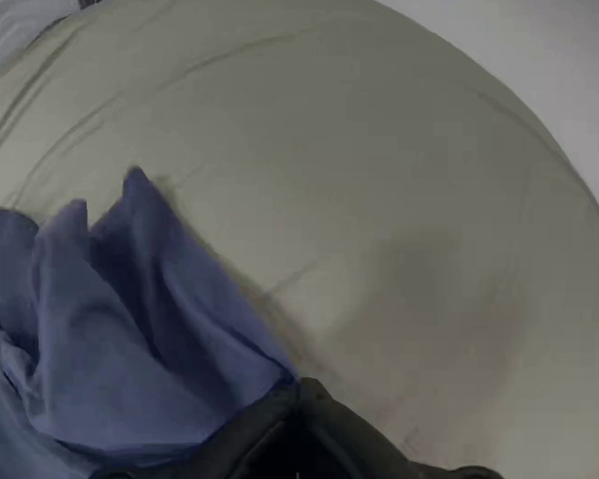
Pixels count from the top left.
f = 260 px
**distance from camera to the spot at pixel [323, 132]? Give it in centimetres. Reply in plain English.**
Roughly 18.4 cm.

**Of the two, the spot at pixel [526, 225] and the spot at pixel [425, 405], which is closest to the camera? Reply in plain English.**
The spot at pixel [425, 405] is in front.

**What's the straight distance from the spot at pixel [526, 225] over to the spot at pixel [487, 331]? Give it in centimetres. Reply in plain English.**
~13.2 cm

**Tell me how far into the scene the spot at pixel [434, 136] sits, measured from the camera. Give it in centimetres. Reply in plain English.**
The camera is 21.0 cm from the spot at pixel [434, 136].

**Which is farther out, the spot at pixel [202, 109] or the spot at pixel [487, 331]? Reply in plain English.**
I think the spot at pixel [202, 109].

**In this picture, how far from the camera is the spot at pixel [362, 191]? Give it in centimetres. Reply in plain English.**
Estimated at 16.6 cm.

